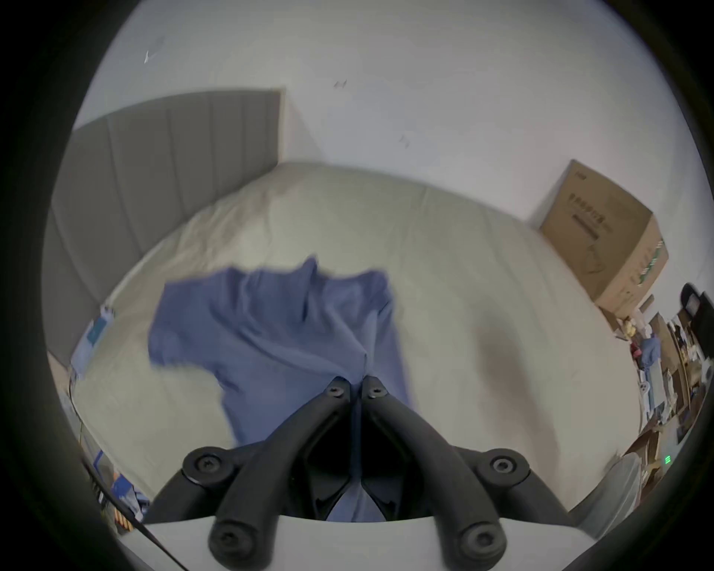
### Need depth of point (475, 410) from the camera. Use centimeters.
I'd say 22.2 cm.

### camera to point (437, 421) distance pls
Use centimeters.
Somewhere near 21.0 cm.

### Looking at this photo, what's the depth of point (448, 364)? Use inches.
The depth is 10.5 in.

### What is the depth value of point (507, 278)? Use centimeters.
Close to 44.0 cm.

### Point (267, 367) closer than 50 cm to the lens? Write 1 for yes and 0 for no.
1

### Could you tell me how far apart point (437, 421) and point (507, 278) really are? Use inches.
My estimate is 15.8 in.

